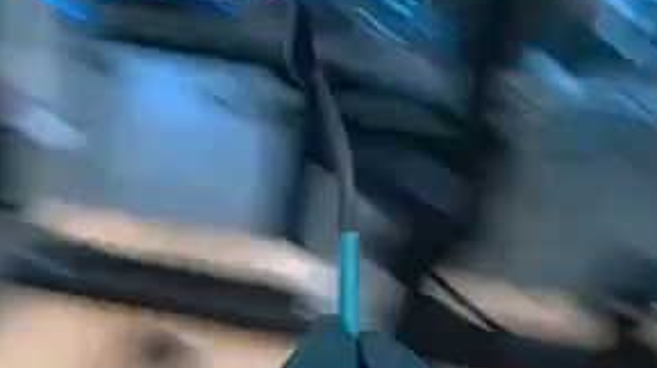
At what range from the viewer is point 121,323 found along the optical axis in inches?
24.74

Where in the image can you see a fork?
[335,135]

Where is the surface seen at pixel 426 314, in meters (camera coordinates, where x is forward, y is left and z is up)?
(0.689, -0.091, -0.123)

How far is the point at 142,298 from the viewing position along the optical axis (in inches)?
25.72

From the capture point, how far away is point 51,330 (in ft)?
1.966

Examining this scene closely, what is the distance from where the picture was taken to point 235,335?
64.2 centimetres

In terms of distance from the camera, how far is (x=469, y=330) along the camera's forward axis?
67.8 cm

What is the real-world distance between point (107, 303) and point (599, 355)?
0.451 metres

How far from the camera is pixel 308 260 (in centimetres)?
77.9

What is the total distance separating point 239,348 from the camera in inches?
24.62

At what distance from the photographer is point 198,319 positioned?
65.4cm

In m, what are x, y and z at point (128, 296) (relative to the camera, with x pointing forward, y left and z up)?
(0.653, 0.181, -0.102)

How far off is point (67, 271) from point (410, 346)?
1.050 feet
